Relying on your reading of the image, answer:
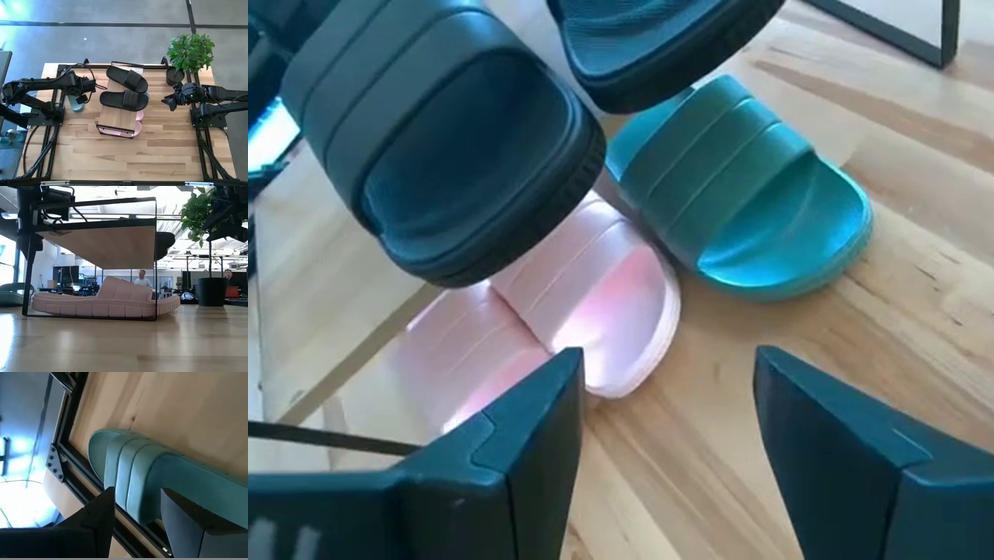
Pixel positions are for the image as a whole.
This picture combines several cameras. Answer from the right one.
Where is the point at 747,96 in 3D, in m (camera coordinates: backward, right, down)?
(-0.298, 0.075, -0.108)

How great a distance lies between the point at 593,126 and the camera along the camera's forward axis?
0.180 meters

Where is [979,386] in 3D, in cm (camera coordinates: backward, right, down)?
(-23.5, 17.1, 5.1)

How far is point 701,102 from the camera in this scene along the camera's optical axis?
0.297m

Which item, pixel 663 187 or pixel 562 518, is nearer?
pixel 562 518

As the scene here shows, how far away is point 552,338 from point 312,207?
0.172m

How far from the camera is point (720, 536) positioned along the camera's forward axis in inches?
10.49

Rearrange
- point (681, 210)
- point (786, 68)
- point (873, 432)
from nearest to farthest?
point (873, 432)
point (681, 210)
point (786, 68)

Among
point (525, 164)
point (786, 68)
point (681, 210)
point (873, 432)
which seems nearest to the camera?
point (873, 432)

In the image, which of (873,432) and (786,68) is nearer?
(873,432)

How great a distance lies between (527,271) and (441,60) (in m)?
0.161

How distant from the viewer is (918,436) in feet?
0.216

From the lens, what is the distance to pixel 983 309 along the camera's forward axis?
0.808ft

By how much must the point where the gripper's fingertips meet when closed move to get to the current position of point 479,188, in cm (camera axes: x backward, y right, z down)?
(-6.7, -6.1, -5.0)

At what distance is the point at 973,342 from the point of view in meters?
0.243

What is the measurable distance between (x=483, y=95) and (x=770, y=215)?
176 mm

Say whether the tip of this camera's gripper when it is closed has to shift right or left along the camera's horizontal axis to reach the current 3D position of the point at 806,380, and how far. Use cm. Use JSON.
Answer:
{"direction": "right", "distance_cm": 2.0}

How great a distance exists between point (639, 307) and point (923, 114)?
207mm

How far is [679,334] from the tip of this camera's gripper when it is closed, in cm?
21.7

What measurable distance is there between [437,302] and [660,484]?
0.625 ft

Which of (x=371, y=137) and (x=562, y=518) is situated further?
(x=371, y=137)

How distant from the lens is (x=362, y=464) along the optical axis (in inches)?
16.51

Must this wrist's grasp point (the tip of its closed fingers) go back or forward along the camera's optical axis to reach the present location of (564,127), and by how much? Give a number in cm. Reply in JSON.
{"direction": "forward", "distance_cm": 6.3}

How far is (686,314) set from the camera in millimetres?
326

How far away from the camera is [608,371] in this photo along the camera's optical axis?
0.301 metres

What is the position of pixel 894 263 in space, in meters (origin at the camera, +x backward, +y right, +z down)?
(-0.275, 0.151, -0.009)

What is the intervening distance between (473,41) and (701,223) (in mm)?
154
